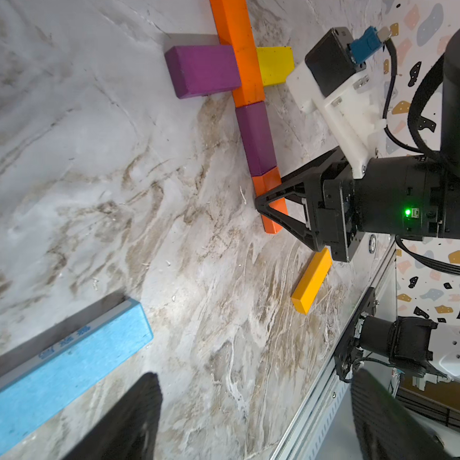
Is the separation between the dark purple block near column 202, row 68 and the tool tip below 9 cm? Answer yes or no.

no

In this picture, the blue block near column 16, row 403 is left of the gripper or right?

left

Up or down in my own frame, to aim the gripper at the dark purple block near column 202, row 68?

up

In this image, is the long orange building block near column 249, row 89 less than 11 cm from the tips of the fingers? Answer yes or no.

no

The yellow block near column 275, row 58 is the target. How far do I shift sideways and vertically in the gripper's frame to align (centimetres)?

1.9 right and 11.4 up

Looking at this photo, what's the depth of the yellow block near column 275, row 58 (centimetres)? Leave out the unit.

25.9

